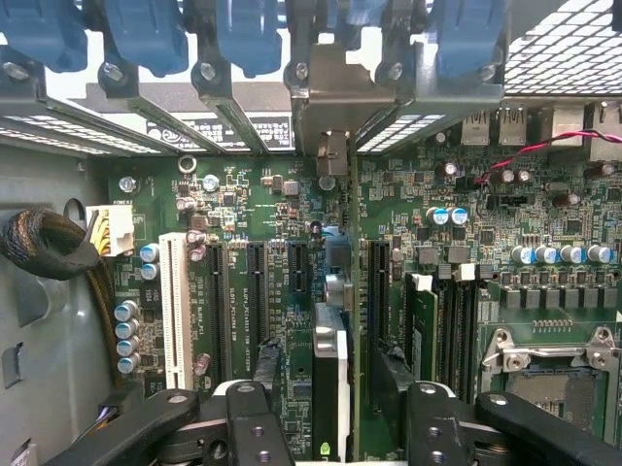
Please tell me the depth of pixel (171, 130) as seen from the camera. Tell me briefly.
Answer: The scene depth at pixel (171, 130) is 0.126 m.
At what distance from the camera does pixel (373, 119) appear? Tell me briefly.
Answer: The camera is separated from pixel (373, 119) by 0.109 m.
distance from camera to pixel (407, 217)? Use a full sentence.
Answer: From where the picture was taken, pixel (407, 217) is about 0.196 m away.
Depth of pixel (535, 413) from the viewer? Tell me briefly.
Answer: Pixel (535, 413) has a depth from the camera of 0.090 m.
Pixel (144, 229) and pixel (519, 417): which one is nearer to the camera? Use a full sentence.
Answer: Of pixel (144, 229) and pixel (519, 417), the lower depth value goes to pixel (519, 417).
Please determine how far apart pixel (535, 413) and pixel (171, 130) are. Tell me briefly.
Answer: Pixel (535, 413) and pixel (171, 130) are 0.131 m apart.
